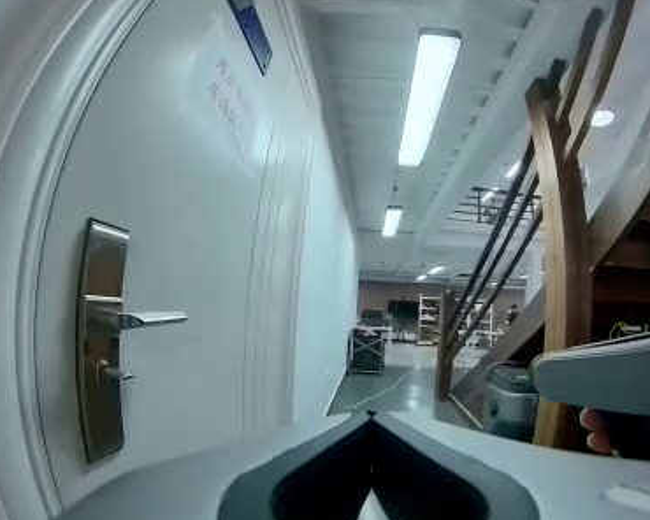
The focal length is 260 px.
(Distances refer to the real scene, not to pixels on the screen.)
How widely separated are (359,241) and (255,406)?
10.353ft

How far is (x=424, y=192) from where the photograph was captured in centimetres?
298.5

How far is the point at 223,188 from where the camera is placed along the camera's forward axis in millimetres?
618

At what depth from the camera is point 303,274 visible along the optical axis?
51.96 inches

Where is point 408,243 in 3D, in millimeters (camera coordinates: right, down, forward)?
(1140, -243, 3530)

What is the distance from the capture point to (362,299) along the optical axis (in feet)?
13.306

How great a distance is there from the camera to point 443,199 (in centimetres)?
268.3

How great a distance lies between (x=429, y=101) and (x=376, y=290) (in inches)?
121.34

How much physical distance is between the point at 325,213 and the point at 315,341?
2.760ft

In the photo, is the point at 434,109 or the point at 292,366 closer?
the point at 292,366

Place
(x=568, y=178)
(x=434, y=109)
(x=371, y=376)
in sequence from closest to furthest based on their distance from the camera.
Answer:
(x=568, y=178)
(x=434, y=109)
(x=371, y=376)

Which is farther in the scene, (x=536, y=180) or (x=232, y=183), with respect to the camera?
(x=536, y=180)

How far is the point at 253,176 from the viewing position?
0.757 meters

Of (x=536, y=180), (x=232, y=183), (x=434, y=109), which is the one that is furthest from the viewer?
(x=434, y=109)

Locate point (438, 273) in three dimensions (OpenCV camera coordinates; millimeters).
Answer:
(1680, 181, 3707)

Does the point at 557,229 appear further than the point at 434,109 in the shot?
No

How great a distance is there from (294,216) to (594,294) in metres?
1.363

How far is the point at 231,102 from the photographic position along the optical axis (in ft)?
1.950

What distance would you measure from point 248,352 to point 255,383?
0.419 feet

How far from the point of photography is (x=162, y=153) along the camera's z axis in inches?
16.54

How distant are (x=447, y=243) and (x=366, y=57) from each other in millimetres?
2548

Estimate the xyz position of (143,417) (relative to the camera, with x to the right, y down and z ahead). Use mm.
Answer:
(-313, 250, 365)

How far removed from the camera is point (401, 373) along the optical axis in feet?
11.269
